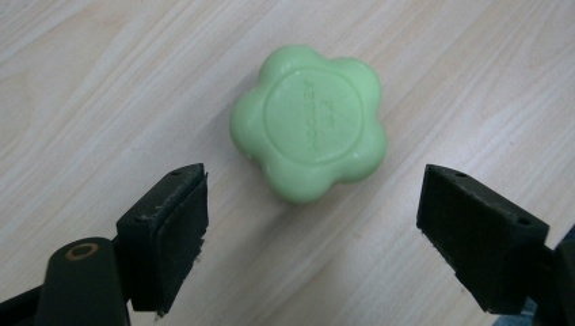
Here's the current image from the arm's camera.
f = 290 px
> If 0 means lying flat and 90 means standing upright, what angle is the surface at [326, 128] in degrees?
1
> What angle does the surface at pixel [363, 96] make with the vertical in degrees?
67
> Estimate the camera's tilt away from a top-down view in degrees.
6
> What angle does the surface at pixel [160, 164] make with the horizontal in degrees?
0
